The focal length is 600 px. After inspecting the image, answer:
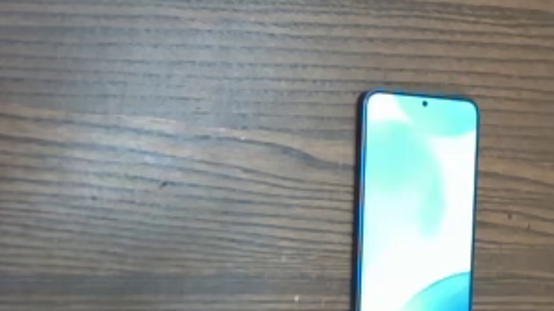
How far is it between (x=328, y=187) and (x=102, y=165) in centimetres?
11.2

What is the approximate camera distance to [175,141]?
296mm

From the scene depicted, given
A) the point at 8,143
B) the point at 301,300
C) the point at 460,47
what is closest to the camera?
the point at 8,143

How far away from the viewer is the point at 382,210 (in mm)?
323

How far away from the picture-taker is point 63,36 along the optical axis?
0.922 ft

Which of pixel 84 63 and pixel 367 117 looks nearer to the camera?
pixel 84 63

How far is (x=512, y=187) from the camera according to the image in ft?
1.189

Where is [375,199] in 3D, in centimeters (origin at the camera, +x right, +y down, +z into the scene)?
(5.4, 2.4, 32.2)

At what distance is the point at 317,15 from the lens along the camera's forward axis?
32.0 centimetres

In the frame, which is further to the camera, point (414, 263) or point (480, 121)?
point (480, 121)

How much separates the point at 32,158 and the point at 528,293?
0.966 ft

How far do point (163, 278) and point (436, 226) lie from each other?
0.151 m

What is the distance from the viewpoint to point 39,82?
277mm

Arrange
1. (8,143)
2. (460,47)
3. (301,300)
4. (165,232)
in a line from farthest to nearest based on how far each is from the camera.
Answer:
(460,47) → (301,300) → (165,232) → (8,143)

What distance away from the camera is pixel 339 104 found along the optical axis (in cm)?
32.4

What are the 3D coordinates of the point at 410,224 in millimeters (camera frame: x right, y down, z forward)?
(75, 39, 329)

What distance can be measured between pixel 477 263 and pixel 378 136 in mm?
106

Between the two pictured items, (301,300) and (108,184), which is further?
(301,300)

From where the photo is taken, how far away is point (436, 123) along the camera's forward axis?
13.14 inches

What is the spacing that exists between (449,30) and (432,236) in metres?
0.120

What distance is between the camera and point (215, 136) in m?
0.302

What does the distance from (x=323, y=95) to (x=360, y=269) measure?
95mm

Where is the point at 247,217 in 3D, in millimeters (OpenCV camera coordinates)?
(-14, 32, 306)
